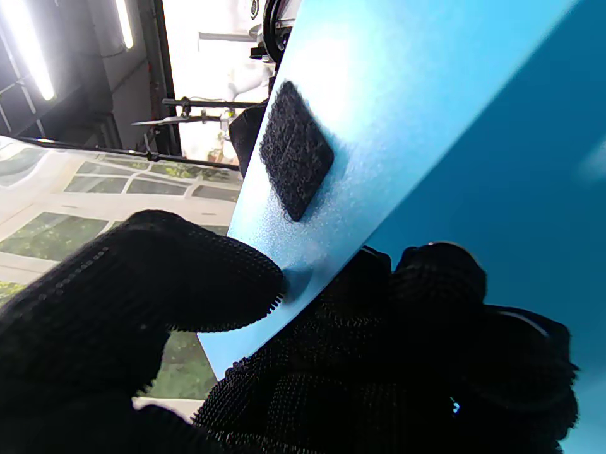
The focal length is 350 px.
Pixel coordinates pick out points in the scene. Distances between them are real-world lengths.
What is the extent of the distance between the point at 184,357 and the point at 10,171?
0.665 meters

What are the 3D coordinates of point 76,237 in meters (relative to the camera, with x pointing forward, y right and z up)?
(0.695, -0.463, -0.022)

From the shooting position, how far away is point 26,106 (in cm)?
223.3

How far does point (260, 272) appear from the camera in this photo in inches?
3.47

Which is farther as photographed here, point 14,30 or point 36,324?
point 14,30

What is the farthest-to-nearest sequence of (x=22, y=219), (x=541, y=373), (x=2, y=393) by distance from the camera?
(x=22, y=219) > (x=541, y=373) > (x=2, y=393)

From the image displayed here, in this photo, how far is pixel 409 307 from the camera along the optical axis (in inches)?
3.12

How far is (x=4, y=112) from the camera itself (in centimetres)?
209.9

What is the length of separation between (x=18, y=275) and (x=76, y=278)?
72.9 centimetres

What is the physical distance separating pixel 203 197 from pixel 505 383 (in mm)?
878

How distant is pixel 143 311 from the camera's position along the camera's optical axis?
0.061 metres

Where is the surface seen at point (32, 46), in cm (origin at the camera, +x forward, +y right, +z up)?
(197.4, -154.8, 103.4)

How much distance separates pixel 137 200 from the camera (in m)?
0.824

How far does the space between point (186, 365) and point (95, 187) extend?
531mm

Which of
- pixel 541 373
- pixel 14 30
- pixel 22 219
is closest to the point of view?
pixel 541 373

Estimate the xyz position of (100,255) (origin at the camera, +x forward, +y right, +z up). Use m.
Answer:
(0.061, -0.037, -0.005)

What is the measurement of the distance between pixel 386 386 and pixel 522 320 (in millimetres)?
35

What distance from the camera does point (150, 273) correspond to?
64mm

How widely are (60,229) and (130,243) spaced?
31.40 inches

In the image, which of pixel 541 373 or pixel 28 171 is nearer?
pixel 541 373

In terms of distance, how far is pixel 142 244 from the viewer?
0.065 m

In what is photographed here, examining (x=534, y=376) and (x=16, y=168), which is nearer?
(x=534, y=376)

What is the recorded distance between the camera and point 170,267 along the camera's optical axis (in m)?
0.068
